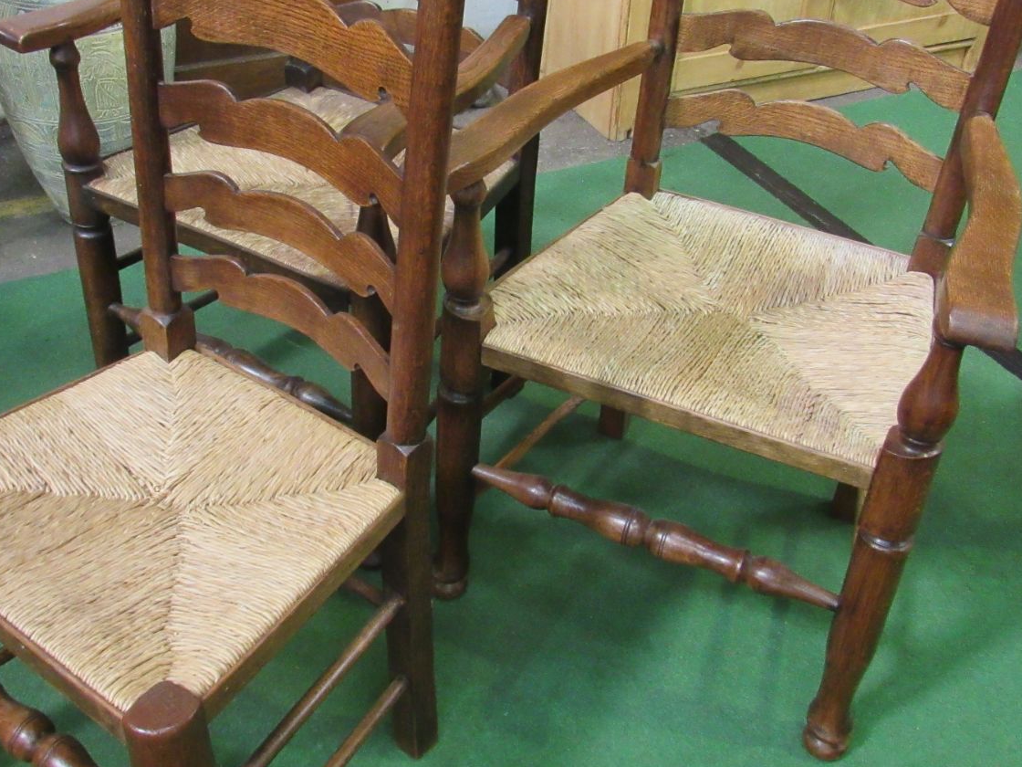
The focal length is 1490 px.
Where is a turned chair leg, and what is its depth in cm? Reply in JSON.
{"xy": [882, 545], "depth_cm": 153.5}
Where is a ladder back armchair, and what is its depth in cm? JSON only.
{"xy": [770, 280], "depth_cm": 180.3}
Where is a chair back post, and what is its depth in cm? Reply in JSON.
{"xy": [426, 162], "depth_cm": 132.9}
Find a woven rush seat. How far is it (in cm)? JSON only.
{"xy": [144, 522], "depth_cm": 145.0}
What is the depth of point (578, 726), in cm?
177.3
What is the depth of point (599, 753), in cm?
174.0
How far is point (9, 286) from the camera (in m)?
2.573
